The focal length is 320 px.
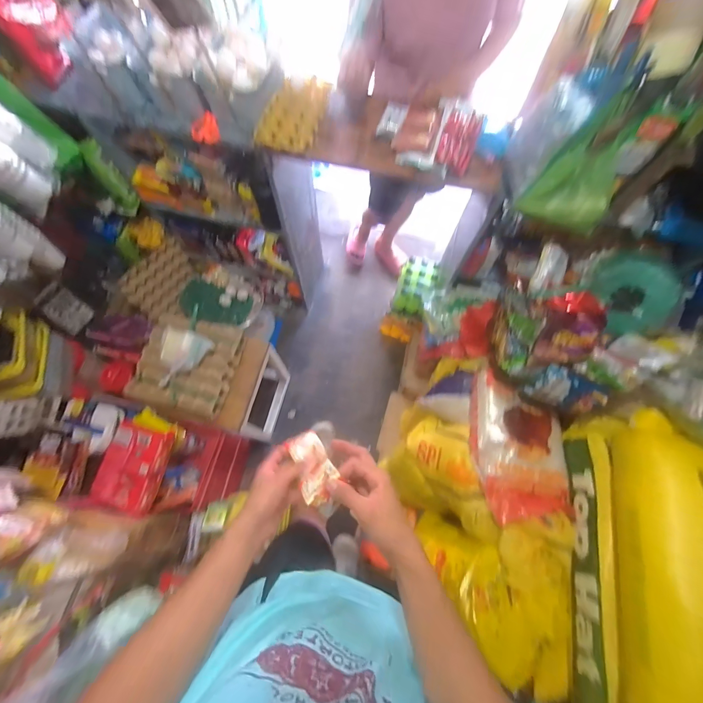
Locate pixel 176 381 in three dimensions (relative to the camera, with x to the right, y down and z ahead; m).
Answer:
(-0.572, 0.098, 1.058)

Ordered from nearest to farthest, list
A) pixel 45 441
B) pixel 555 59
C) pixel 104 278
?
pixel 555 59 → pixel 45 441 → pixel 104 278

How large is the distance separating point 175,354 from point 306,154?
0.720 meters

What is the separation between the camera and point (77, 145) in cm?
100.4

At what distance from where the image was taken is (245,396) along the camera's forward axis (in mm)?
1148

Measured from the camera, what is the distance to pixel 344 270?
1.896m

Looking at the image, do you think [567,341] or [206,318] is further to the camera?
[206,318]

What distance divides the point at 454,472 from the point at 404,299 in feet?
2.605

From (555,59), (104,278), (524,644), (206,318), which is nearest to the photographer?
(555,59)

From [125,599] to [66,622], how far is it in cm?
10.5

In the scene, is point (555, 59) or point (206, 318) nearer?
point (555, 59)

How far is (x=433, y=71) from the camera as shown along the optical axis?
3.023 feet

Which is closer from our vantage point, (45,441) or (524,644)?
(524,644)

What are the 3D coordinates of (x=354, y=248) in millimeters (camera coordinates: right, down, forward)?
(15, -602, 1878)

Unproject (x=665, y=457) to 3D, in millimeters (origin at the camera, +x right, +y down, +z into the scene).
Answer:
(660, 222, 678)

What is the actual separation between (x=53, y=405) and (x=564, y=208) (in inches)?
59.94

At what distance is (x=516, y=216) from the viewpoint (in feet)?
3.504

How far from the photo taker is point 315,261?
5.422ft

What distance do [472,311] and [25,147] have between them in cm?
135.6

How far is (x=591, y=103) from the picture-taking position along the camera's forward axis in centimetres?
57.1

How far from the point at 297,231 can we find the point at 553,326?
953 mm

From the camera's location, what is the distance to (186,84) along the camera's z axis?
859 mm

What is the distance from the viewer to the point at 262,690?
0.285m
